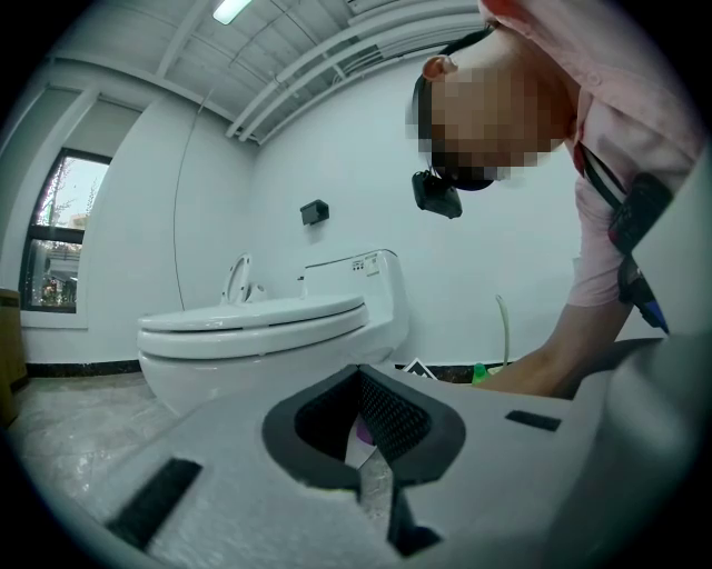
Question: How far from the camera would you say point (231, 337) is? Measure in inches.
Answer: roughly 6 inches

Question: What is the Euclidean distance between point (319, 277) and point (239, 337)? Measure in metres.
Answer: roughly 0.51 metres

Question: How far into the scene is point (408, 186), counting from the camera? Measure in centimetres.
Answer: roughly 82 centimetres

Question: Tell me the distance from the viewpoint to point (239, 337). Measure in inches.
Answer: roughly 6 inches

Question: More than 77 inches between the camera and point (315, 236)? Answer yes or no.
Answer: no

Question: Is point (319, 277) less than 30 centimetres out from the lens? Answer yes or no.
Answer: no

